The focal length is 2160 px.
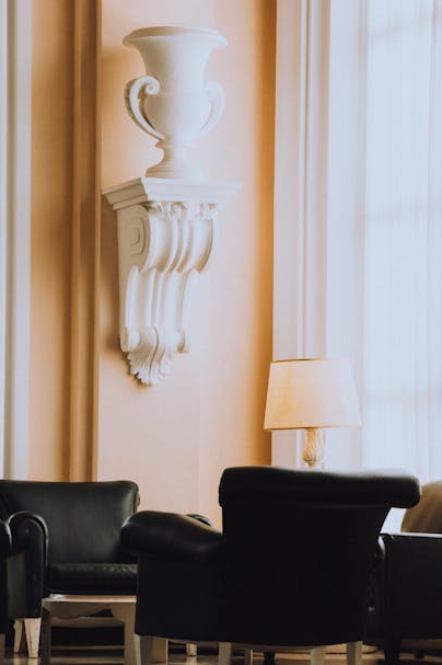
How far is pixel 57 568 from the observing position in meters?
8.40

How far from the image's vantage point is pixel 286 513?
6.55 meters

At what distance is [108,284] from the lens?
10063 millimetres

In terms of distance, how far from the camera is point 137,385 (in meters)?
10.1

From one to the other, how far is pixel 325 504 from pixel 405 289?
3684mm

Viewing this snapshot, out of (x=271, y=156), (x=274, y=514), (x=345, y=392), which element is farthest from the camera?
(x=271, y=156)

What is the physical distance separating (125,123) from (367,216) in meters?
1.29

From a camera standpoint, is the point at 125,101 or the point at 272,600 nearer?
the point at 272,600

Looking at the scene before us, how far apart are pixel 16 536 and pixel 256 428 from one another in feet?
8.97

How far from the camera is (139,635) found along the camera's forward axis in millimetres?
7135

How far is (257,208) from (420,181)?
121cm

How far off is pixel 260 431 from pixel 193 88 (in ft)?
6.27

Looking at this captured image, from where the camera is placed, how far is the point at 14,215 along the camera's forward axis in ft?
32.8

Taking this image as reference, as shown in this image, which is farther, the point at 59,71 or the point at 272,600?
the point at 59,71

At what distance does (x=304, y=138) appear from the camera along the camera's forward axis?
10.8 metres

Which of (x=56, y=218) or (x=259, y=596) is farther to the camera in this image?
(x=56, y=218)

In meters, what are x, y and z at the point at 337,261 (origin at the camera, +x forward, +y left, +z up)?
(10.68, -0.58, 0.35)

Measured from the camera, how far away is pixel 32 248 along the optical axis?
1000cm

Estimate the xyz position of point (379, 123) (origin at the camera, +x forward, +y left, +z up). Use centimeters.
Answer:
(1045, -76, 101)

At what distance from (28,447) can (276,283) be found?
1698mm

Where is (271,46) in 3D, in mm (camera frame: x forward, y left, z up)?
(11145, -262, 1469)

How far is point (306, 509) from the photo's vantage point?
657 centimetres

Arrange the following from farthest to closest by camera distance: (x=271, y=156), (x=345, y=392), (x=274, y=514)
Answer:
1. (x=271, y=156)
2. (x=345, y=392)
3. (x=274, y=514)
